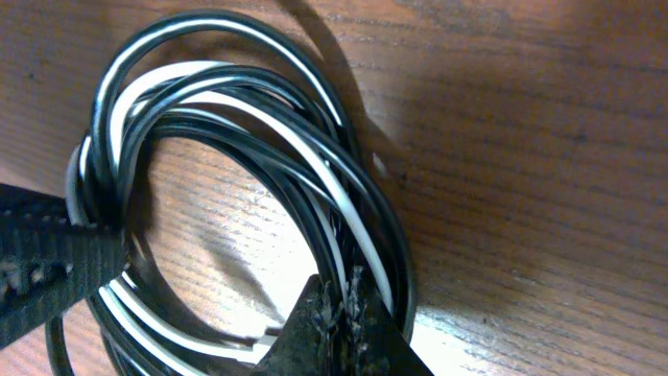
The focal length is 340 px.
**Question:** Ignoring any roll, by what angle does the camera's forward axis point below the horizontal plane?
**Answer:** 68 deg

